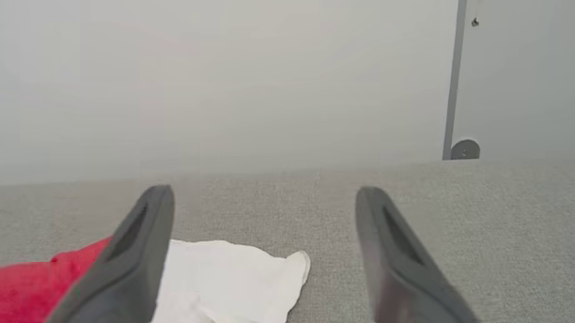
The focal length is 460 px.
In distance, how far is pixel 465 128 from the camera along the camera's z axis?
2.350ft

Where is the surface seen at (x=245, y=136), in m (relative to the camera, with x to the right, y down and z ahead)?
(-0.058, -0.034, 0.639)

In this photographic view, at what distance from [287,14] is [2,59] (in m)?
0.371

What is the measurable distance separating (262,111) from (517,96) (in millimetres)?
371

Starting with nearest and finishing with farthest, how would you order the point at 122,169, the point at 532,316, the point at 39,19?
1. the point at 532,316
2. the point at 39,19
3. the point at 122,169

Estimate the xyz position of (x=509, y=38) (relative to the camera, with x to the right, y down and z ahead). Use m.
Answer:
(0.303, -0.168, 0.646)

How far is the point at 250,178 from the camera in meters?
0.454

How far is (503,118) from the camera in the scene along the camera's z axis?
2.323 ft

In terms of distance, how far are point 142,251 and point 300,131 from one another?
0.553 metres

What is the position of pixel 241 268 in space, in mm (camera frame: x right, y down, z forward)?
(-31, 70, 317)

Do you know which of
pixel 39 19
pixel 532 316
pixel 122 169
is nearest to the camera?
pixel 532 316

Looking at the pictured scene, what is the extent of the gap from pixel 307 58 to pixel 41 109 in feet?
1.186

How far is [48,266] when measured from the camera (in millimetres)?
298

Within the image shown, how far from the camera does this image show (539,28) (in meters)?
0.638

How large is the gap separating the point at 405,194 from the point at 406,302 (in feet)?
1.131

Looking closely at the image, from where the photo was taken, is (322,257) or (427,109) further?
(427,109)

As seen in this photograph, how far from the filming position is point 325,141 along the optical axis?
2.121ft

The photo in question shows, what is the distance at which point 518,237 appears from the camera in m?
0.359

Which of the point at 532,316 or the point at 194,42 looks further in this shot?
the point at 194,42

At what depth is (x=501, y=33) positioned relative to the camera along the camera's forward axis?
642 mm

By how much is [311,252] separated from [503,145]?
1.643 ft

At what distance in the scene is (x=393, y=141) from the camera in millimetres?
650

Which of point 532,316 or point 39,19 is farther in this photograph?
point 39,19
